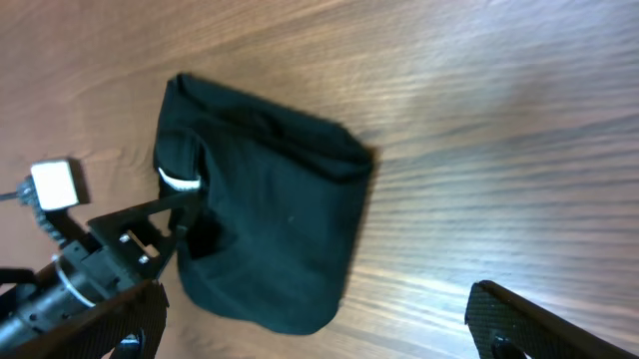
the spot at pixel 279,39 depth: 26.8 centimetres
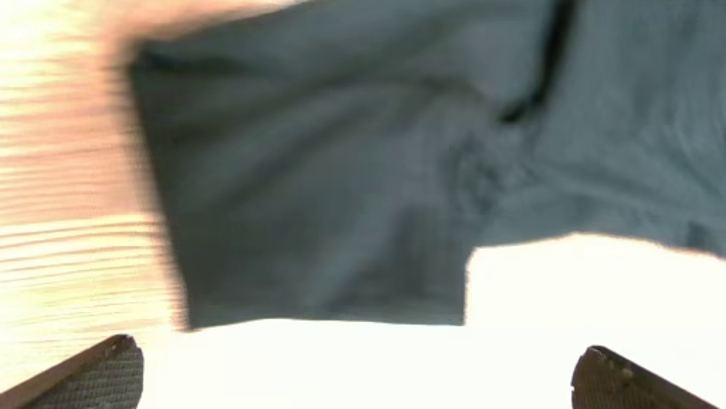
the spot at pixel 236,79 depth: 24.2 centimetres
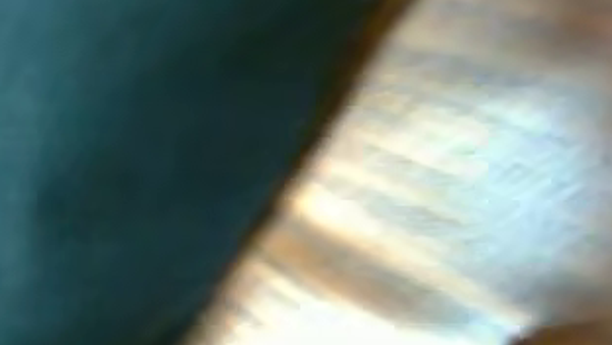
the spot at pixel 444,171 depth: 10.3 centimetres
